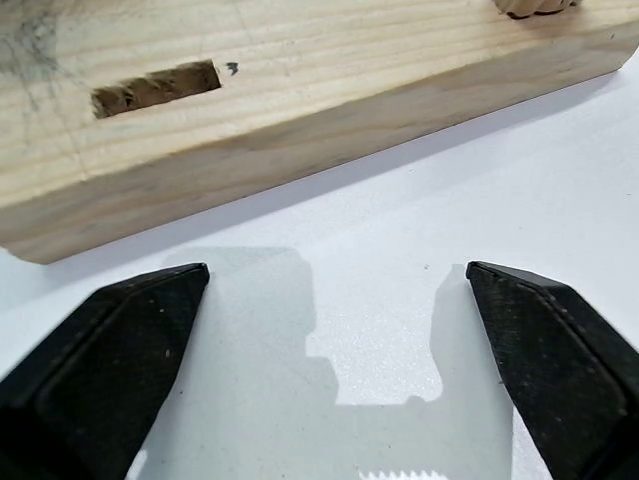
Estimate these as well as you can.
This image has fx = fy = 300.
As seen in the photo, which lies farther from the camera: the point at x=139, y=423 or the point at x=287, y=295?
The point at x=287, y=295
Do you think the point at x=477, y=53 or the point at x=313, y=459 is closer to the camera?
The point at x=313, y=459
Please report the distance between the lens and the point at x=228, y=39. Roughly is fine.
10 cm
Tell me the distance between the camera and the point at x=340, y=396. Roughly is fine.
9 cm
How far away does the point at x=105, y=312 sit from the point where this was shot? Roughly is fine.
6 cm
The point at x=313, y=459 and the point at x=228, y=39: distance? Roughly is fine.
13 cm
